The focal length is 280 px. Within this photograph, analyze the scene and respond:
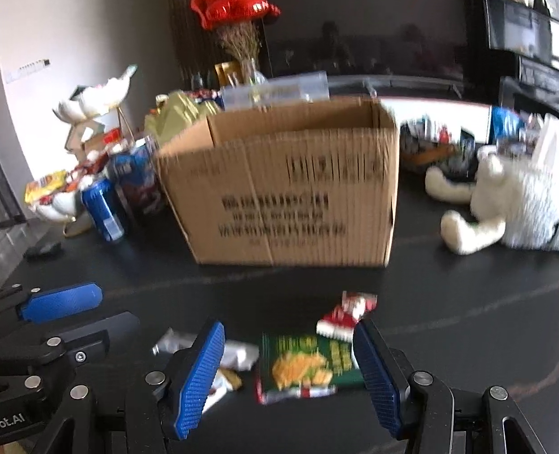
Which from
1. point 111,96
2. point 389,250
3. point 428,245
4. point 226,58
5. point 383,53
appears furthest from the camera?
point 226,58

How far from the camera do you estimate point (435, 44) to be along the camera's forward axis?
1.149 metres

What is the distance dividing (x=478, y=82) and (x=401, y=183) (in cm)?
145.4

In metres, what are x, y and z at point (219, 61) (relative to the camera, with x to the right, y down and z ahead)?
(-0.391, -1.085, 1.538)

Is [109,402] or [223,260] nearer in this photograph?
[109,402]

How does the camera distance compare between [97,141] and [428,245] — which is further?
[97,141]

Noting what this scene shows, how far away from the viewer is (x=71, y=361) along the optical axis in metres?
0.080

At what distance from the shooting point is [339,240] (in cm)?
27.5

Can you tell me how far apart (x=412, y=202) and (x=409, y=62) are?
1.396 meters

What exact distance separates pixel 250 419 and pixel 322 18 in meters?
1.714

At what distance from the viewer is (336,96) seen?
1293mm

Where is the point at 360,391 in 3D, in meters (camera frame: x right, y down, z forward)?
(0.063, 0.128, 0.183)

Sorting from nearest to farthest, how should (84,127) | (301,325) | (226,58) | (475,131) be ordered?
1. (301,325)
2. (475,131)
3. (226,58)
4. (84,127)

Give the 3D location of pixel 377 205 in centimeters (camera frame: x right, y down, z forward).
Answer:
(8.8, -2.0, 24.0)

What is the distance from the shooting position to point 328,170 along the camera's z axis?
22.8cm

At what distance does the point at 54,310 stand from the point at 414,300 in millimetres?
300

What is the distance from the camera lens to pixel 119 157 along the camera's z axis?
404mm

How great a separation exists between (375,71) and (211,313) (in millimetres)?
1604

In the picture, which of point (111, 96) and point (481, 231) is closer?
point (481, 231)

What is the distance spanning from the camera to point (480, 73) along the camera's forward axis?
43.29 inches

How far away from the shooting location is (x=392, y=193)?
231mm

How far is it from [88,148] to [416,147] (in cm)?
237.6

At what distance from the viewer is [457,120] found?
3.755 feet
